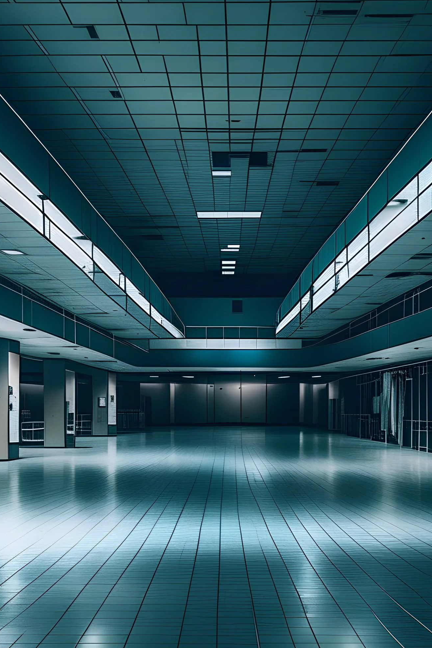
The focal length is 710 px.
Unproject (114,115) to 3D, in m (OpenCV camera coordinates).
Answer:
(-1.55, -3.17, 10.87)

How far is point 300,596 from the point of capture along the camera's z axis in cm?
585

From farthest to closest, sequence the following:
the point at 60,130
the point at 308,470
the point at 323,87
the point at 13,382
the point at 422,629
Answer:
the point at 13,382
the point at 308,470
the point at 60,130
the point at 323,87
the point at 422,629

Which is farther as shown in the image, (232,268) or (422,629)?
(232,268)

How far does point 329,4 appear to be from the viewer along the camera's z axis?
7612 mm

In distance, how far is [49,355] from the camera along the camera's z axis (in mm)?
26123

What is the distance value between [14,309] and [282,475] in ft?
22.8

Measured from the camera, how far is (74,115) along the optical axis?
429 inches

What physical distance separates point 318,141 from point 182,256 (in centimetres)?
1329

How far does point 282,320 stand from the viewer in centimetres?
2911

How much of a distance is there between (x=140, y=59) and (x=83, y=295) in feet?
29.2

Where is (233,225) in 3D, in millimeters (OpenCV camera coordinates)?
(479, -2694, 19574)

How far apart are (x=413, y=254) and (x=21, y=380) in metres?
31.6

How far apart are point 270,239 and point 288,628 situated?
56.3 ft

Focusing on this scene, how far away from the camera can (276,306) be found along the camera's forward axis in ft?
121

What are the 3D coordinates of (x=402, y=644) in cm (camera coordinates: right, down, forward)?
(123, 211, 461)

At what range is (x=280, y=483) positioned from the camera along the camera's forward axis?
1408 cm

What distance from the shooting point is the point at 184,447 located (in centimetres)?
2525

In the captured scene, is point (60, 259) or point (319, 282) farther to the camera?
point (319, 282)

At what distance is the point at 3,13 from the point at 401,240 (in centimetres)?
696

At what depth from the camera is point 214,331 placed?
3644cm

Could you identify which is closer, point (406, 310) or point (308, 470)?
point (308, 470)

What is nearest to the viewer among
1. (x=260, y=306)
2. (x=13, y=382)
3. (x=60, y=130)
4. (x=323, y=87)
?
(x=323, y=87)
